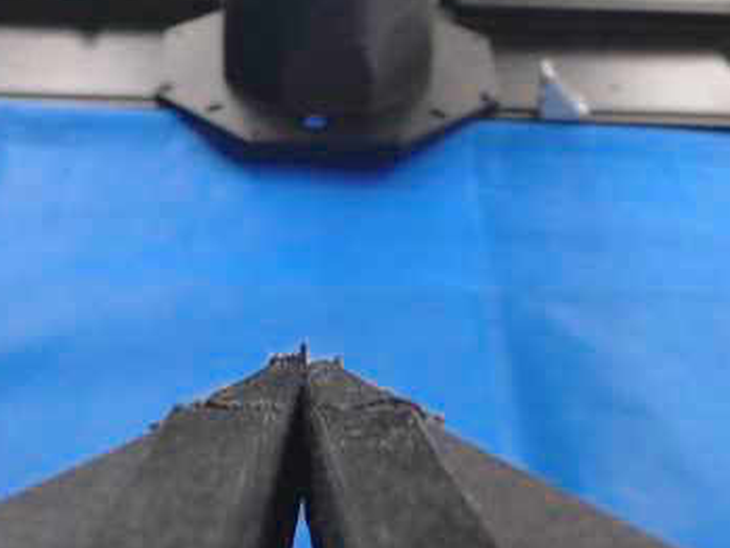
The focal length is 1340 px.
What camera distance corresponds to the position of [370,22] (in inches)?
27.66

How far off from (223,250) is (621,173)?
232 mm

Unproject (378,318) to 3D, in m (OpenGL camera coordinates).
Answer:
(0.006, -0.020, -0.613)

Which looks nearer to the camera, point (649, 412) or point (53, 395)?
point (649, 412)

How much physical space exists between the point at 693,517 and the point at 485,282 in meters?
0.520

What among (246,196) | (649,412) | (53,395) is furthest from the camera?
(246,196)

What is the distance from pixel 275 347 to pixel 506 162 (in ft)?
0.714

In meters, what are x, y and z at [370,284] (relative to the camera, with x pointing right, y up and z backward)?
(0.002, -0.005, -0.635)

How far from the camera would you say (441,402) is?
56.4cm

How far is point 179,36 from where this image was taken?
81.9 cm

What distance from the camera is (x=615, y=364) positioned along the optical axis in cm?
59.0

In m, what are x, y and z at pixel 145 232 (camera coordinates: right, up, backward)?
(-0.109, 0.021, -0.664)

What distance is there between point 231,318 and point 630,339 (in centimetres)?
18.1

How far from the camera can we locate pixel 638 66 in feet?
2.808

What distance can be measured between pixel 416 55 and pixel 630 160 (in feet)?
0.436

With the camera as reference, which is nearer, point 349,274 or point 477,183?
point 349,274

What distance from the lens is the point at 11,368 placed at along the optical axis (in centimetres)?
56.5

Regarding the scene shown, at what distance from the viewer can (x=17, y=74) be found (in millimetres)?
799

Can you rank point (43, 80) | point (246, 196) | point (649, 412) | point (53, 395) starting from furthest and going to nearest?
1. point (43, 80)
2. point (246, 196)
3. point (53, 395)
4. point (649, 412)

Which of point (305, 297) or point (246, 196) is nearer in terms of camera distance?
point (305, 297)

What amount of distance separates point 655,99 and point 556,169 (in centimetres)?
10.7

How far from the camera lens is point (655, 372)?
1.931 feet

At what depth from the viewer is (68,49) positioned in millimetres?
836
